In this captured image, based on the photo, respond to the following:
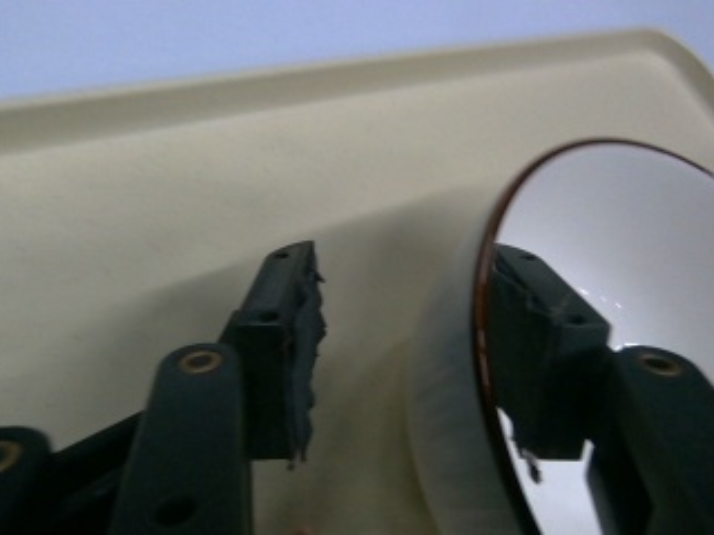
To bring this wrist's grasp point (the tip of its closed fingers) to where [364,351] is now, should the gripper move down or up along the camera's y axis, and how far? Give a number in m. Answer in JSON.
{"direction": "down", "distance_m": 0.022}

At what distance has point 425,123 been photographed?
18.0 centimetres

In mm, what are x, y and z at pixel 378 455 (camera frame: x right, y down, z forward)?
(6, 49, 126)

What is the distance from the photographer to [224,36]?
167mm

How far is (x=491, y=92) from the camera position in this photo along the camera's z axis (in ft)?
0.666

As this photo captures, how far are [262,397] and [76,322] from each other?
0.203 feet

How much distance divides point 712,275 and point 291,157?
14.8 cm

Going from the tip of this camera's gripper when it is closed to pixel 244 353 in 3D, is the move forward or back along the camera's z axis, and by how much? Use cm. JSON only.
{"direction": "back", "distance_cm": 3.6}

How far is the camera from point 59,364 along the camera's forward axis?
4.23 inches

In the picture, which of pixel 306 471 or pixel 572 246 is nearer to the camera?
pixel 306 471

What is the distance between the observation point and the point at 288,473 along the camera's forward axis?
0.381ft

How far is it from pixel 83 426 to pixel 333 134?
0.110 metres

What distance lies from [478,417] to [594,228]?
0.115m

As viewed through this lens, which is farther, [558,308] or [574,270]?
[574,270]

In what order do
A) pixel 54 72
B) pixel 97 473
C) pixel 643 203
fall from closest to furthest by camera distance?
pixel 97 473 < pixel 54 72 < pixel 643 203

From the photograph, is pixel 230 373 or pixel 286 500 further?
pixel 286 500

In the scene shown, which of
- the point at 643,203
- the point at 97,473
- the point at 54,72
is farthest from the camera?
the point at 643,203

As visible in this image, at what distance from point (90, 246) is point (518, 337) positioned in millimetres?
103

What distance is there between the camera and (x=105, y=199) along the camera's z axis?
126 millimetres

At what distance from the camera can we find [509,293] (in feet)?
0.284

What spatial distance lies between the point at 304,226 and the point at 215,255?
0.091 ft

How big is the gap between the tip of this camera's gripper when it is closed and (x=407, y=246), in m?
0.045

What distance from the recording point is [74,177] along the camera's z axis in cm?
12.5

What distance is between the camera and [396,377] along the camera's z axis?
13.7cm

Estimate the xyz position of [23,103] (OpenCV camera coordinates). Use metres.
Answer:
(-0.081, -0.040, 0.117)

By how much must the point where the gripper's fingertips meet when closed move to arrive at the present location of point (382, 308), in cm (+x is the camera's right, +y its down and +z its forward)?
(-0.2, 1.0, 3.3)

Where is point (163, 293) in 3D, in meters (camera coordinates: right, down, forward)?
(-0.049, 0.006, 0.122)
